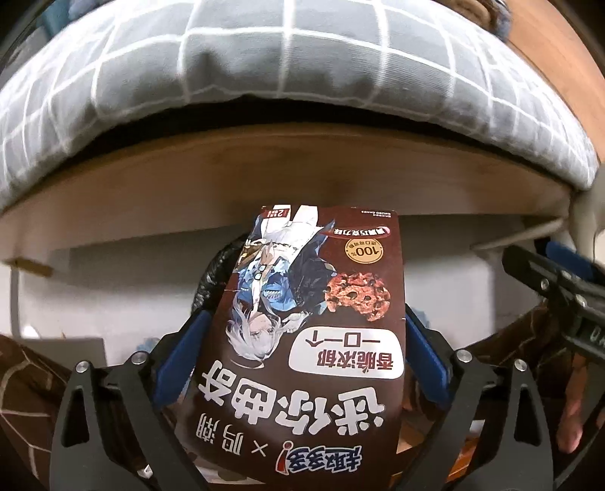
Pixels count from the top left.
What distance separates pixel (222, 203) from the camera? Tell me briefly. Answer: Approximately 24 cm.
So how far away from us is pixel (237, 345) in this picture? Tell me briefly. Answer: Roughly 9 cm.
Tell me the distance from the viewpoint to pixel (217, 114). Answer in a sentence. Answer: It's 13 cm away.
